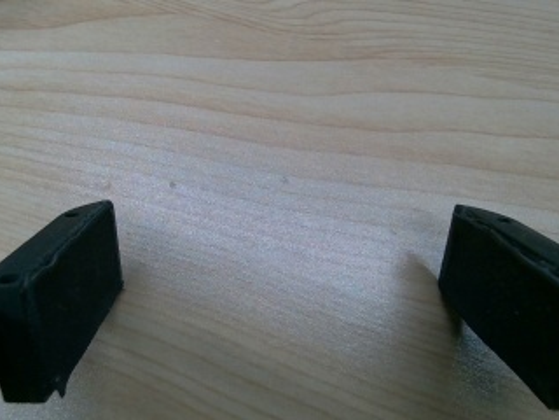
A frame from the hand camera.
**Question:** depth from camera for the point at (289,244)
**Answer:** 10.5 centimeters

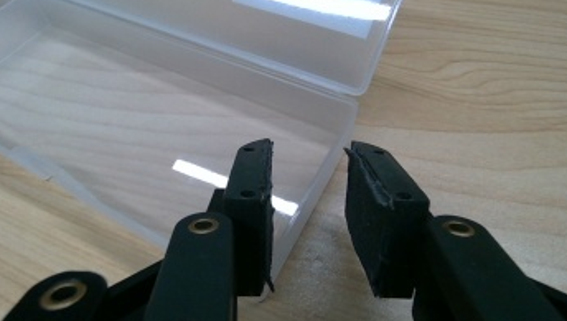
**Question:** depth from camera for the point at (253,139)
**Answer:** 13.9 centimeters

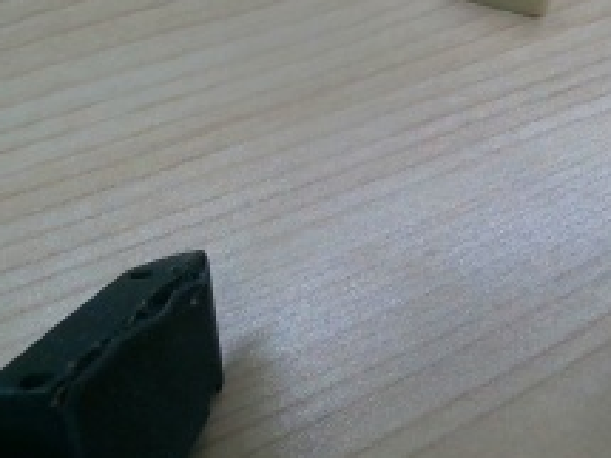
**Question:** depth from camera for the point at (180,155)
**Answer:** 12.9 centimeters

